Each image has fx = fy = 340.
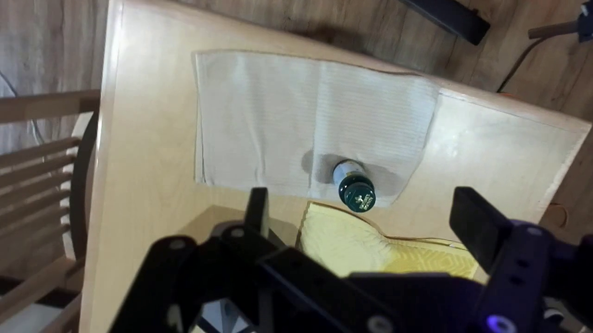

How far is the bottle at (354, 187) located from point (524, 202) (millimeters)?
Point (524, 202) lies at a distance from the bottle at (354, 187) of about 329mm.
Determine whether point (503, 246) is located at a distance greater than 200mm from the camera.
no
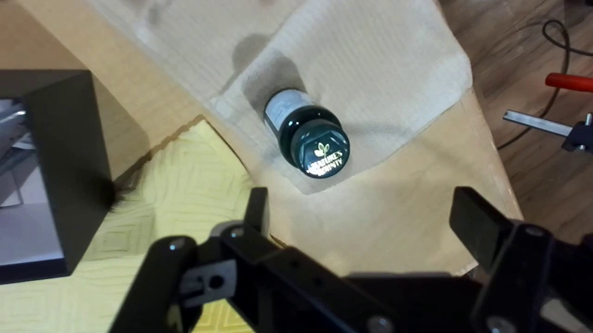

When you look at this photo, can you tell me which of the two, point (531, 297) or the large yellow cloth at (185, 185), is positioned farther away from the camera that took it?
For point (531, 297) versus the large yellow cloth at (185, 185), the deeper object is the large yellow cloth at (185, 185).
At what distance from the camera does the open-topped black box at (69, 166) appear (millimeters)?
From where the picture was taken, the open-topped black box at (69, 166) is about 231mm away.
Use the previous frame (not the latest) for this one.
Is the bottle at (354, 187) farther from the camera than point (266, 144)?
no
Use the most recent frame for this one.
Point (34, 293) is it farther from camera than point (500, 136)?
no
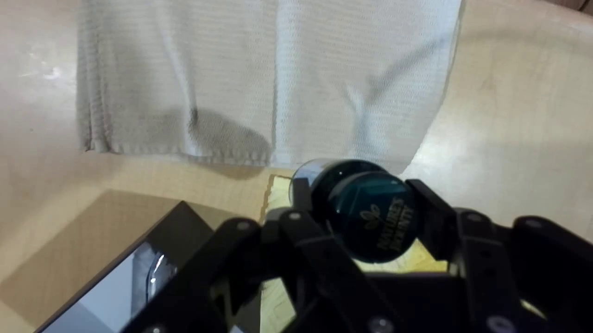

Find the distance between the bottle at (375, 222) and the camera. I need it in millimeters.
The distance from the camera to the bottle at (375, 222) is 146mm.
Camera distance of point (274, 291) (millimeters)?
Point (274, 291) lies at roughly 362mm from the camera.
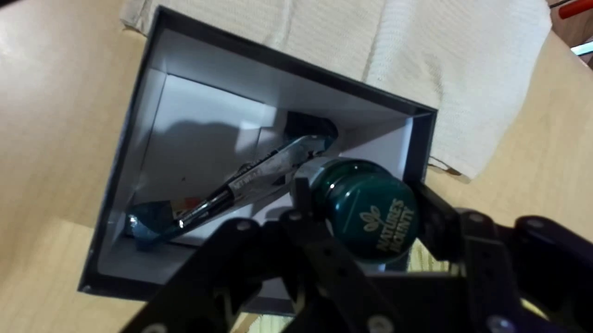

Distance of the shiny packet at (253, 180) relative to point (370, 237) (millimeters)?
The vector from point (370, 237) to the shiny packet at (253, 180) has a length of 111mm.
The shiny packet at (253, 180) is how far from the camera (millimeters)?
The estimated depth of the shiny packet at (253, 180) from the camera is 232mm.
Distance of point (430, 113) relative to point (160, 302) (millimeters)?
Straight-line distance, point (160, 302) to point (430, 113): 164mm.
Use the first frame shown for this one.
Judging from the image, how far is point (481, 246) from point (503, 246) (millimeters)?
Measured point to point, point (481, 246) and point (503, 246) are 27mm apart.
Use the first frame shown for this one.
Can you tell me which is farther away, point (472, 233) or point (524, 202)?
Of the two, point (472, 233) and point (524, 202), the farther is point (524, 202).
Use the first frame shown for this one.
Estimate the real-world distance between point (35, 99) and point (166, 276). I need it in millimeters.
The Euclidean distance from point (35, 99) to point (166, 276) measures 674mm.
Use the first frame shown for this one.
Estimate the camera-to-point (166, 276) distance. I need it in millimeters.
Measured from the camera, point (166, 276) is 92mm away.
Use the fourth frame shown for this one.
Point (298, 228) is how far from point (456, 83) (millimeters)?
From point (456, 83) to point (298, 228) it is 268mm.
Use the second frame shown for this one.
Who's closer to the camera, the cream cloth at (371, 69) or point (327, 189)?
Between the cream cloth at (371, 69) and point (327, 189), the one that comes first in depth is the cream cloth at (371, 69).
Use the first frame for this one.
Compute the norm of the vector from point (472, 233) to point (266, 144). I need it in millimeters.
Between point (472, 233) and point (266, 144), the distance is 411mm.
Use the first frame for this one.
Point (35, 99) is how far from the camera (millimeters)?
Measured from the camera, point (35, 99) is 595mm away.
